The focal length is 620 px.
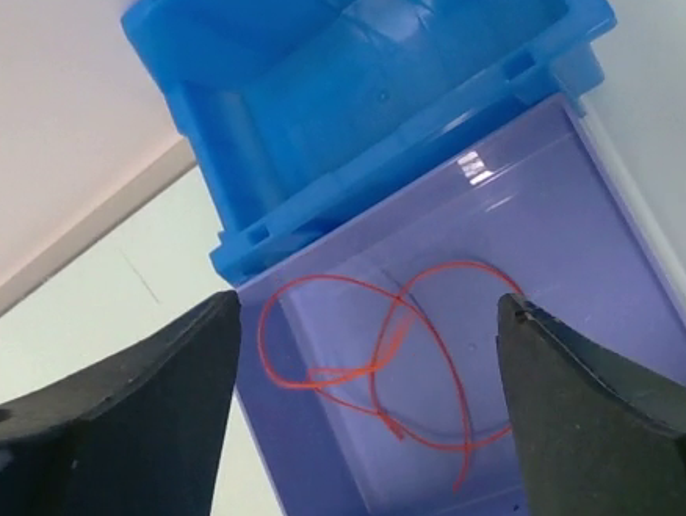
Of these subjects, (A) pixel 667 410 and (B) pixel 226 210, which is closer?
(A) pixel 667 410

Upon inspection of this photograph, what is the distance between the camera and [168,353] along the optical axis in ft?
0.337

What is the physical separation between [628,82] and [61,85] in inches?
12.43

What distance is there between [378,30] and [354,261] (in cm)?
14.3

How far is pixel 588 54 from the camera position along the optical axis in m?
0.256

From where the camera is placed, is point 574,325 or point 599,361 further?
point 574,325

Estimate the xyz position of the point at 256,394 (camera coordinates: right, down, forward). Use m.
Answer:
(-0.049, 0.077, 0.353)

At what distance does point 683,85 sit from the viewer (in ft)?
0.955

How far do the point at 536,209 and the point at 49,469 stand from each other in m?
0.296

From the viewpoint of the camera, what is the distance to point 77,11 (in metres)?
0.311

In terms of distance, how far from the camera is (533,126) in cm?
27.6

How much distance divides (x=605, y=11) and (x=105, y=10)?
246mm

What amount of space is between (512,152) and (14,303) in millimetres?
481

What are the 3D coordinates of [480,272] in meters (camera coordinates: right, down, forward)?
(0.077, 0.008, 0.342)

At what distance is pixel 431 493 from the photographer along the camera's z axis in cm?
36.1

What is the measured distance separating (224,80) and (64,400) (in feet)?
1.150

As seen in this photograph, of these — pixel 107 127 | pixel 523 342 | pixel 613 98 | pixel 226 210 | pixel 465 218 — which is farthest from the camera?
pixel 107 127

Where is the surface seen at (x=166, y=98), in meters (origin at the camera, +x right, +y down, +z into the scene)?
(-0.111, -0.101, 0.388)

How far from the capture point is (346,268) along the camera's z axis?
38.4 centimetres

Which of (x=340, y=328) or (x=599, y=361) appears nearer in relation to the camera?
(x=599, y=361)

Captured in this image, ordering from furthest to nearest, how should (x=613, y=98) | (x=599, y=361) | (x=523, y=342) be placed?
(x=613, y=98)
(x=523, y=342)
(x=599, y=361)

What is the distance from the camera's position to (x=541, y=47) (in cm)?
21.8

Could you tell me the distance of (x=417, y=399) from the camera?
364 mm
